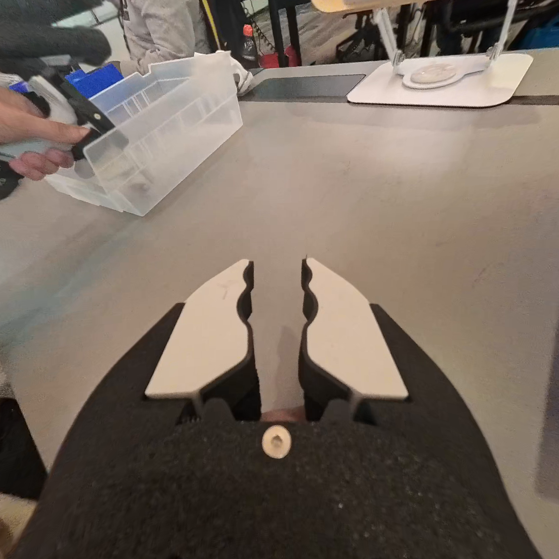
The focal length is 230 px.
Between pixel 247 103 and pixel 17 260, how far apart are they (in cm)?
50.6

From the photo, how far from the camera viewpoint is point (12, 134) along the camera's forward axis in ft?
0.802

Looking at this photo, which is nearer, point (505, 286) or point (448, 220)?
point (505, 286)

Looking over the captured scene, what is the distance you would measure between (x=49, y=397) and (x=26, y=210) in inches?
17.51

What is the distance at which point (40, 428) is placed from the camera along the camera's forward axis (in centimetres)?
19.3

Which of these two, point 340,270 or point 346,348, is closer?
point 346,348

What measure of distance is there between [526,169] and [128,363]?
35.8cm

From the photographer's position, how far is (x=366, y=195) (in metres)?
0.264

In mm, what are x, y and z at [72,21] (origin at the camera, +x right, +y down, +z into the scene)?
(-2744, -3424, 3115)

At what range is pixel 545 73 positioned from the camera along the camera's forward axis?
318 mm

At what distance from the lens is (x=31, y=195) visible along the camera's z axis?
49.3cm

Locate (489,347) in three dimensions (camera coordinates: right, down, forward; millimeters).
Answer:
(139, 45, 155)

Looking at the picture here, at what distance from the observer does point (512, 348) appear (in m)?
0.152

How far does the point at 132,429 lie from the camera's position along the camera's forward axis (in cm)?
5.4

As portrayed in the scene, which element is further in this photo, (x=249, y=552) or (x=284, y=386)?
(x=284, y=386)

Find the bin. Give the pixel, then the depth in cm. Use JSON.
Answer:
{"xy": [169, 121], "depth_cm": 32.3}

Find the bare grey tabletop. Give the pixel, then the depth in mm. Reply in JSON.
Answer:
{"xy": [393, 211], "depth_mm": 241}

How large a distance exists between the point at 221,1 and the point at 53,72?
1.193 meters

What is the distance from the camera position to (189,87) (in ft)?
1.088
